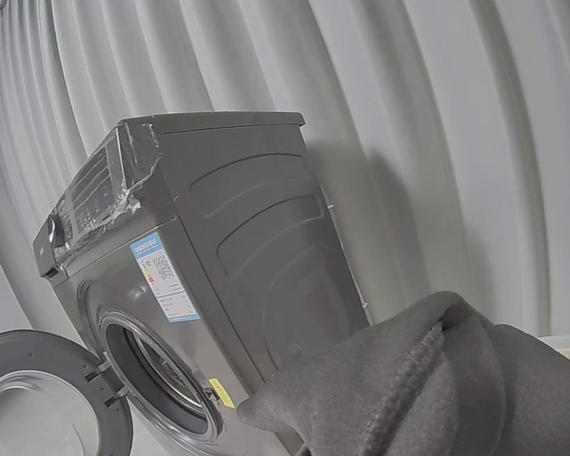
I need the depth offset of the surface at 175,48 relative to the surface at 244,180, please. Use cm.
Answer: 47.3 cm
What's the camera's distance to the surface at 283,222, in cm?
Answer: 51.0 cm
In this picture, how far from the camera is the surface at 215,371, in cm?
Answer: 37.3 cm
